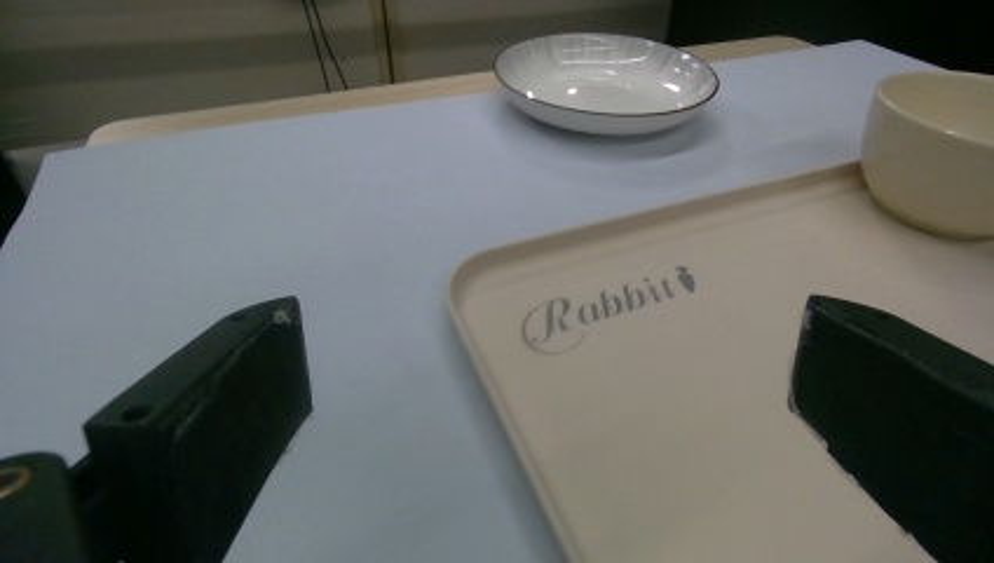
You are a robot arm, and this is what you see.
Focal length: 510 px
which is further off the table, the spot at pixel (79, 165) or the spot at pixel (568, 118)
spot at pixel (568, 118)

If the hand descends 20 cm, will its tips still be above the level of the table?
no

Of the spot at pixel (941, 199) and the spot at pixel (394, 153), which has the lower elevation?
spot at pixel (394, 153)

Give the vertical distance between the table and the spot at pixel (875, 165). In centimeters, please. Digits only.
3.2

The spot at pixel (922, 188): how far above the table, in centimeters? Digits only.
3.3

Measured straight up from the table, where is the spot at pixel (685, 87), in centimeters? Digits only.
1.7

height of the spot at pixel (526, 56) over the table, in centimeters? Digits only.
2.2

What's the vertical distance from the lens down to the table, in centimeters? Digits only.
17.7

